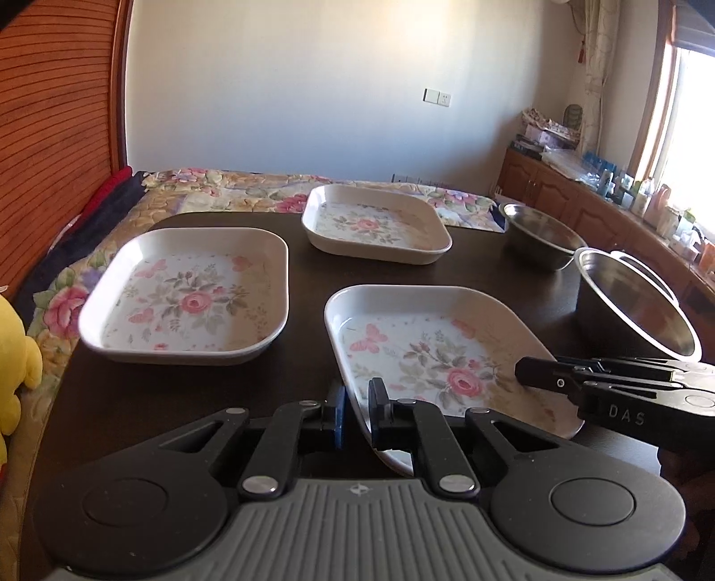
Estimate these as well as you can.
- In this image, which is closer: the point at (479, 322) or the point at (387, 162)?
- The point at (479, 322).
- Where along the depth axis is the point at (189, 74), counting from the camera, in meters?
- 1.30 m.
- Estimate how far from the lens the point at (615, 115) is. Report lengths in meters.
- 1.25 m.
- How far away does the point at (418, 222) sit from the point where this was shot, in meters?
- 0.36 m.
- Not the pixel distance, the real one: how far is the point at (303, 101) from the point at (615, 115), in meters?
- 1.82 m.
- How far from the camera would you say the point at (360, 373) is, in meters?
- 0.18 m.
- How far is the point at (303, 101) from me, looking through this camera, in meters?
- 1.55 m.
